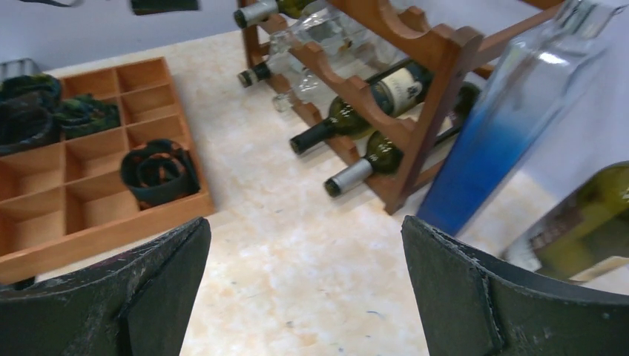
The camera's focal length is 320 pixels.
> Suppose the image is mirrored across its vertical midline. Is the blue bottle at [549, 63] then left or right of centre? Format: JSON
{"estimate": "left"}
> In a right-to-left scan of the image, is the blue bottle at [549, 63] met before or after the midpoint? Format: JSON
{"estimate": "before"}
